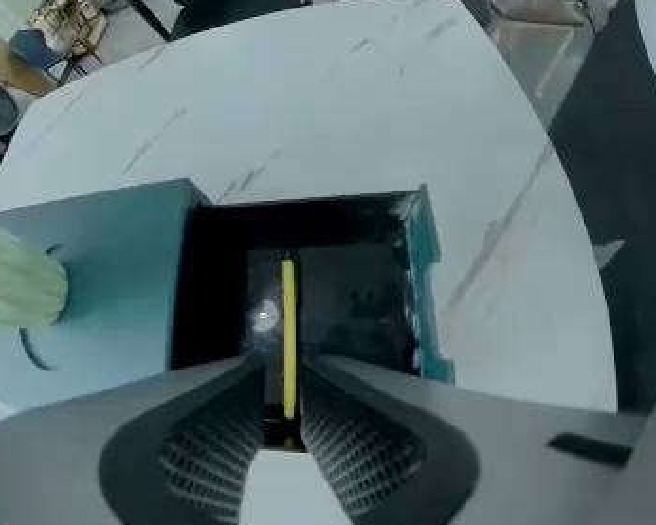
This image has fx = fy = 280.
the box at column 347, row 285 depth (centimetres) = 19.0
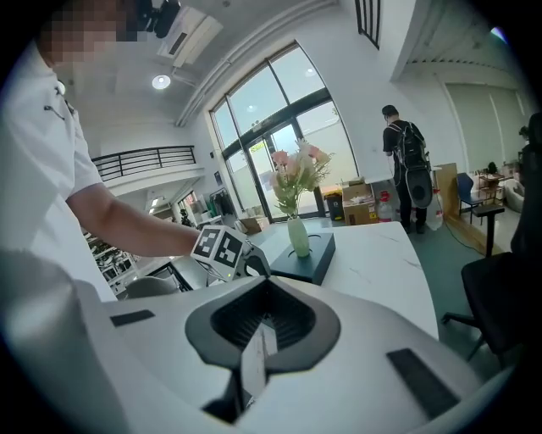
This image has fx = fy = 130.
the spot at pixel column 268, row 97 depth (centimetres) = 258.1
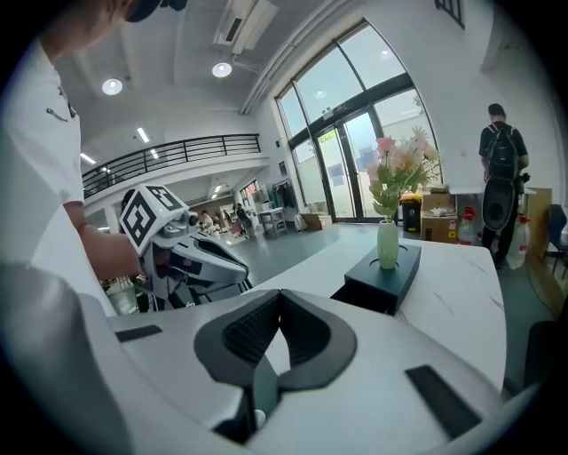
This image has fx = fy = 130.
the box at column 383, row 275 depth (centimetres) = 27.7
